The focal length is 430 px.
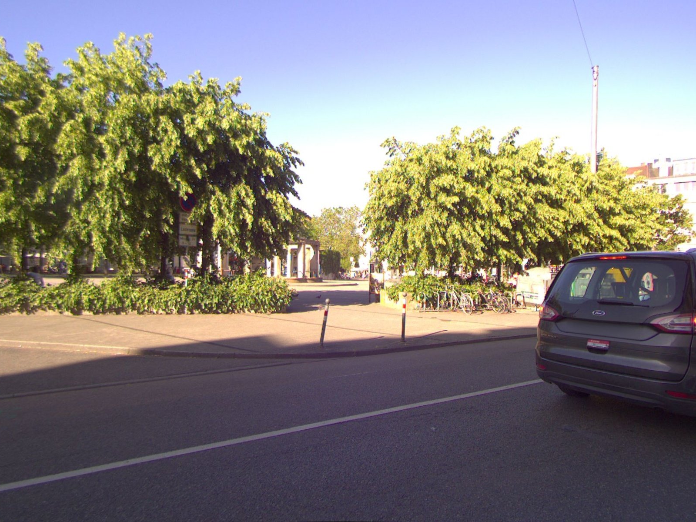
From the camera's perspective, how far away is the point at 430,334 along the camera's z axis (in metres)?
10.2

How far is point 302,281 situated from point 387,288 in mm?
14954

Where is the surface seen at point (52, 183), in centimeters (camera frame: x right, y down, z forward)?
(-754, -189, 1089)

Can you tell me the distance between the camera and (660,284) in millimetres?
3814

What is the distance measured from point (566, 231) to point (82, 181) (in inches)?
724

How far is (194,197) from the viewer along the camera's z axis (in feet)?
44.5

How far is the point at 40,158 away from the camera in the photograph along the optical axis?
1197cm

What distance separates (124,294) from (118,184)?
3351 millimetres

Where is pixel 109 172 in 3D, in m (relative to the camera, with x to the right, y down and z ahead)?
(-6.27, -2.24, 11.23)

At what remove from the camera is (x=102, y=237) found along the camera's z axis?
12.6m

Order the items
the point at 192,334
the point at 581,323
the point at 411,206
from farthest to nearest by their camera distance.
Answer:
1. the point at 411,206
2. the point at 192,334
3. the point at 581,323

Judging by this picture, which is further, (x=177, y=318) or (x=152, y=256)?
(x=152, y=256)

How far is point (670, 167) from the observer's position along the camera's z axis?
227ft

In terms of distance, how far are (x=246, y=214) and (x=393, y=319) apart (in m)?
5.38

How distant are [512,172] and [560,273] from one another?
14.4m

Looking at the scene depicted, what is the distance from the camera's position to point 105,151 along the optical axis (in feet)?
36.8

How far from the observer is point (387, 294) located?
17.0 meters

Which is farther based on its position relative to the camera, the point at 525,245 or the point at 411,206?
the point at 525,245

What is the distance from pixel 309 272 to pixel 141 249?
933 inches

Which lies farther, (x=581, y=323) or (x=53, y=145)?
(x=53, y=145)

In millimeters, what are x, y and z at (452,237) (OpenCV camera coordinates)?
(3831, -824, 15747)

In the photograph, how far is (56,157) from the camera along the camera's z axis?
39.7 feet

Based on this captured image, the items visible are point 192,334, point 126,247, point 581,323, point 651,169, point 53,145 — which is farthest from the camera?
point 651,169
